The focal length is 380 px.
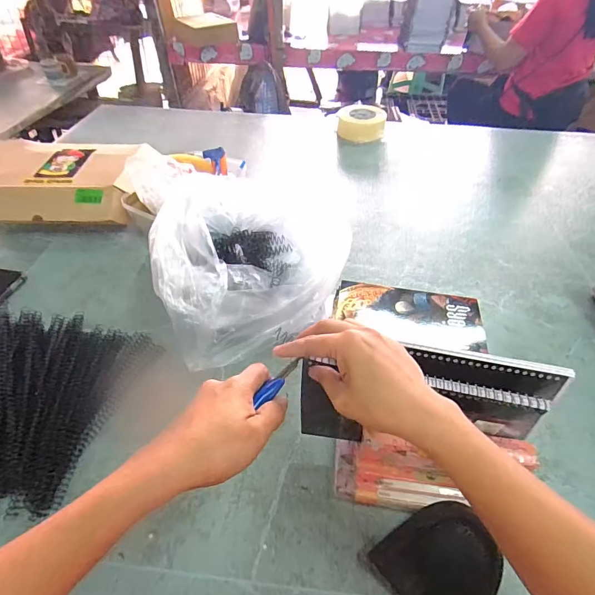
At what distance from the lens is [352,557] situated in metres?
0.384

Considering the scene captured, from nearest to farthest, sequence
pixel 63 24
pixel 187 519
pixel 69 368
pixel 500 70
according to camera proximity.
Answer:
pixel 187 519, pixel 69 368, pixel 500 70, pixel 63 24

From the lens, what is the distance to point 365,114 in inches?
43.19

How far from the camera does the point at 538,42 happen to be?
4.873ft

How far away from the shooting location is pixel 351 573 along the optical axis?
37.4 cm

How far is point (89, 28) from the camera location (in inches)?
84.67

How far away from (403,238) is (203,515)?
0.586m

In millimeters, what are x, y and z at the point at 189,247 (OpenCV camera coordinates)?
(-141, -66, 496)

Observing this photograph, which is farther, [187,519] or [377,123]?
[377,123]

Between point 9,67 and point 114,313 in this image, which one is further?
point 9,67

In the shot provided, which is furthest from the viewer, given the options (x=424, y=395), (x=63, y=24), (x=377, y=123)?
(x=63, y=24)

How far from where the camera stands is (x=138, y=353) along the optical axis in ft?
1.785

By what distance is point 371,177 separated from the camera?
0.960 metres

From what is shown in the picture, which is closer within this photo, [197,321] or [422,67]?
[197,321]

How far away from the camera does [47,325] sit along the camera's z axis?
1.819 ft

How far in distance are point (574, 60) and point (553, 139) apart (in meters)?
0.607

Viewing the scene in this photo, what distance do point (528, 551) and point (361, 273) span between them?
48.3 centimetres

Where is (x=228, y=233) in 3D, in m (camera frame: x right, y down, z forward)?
(-0.102, -0.094, 0.564)

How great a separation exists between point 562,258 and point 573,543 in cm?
63.4

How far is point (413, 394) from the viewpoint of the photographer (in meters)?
0.256

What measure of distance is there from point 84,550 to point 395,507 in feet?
0.982

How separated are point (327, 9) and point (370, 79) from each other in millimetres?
444

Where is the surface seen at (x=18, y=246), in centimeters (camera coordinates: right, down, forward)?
(-52.8, -9.6, 72.0)
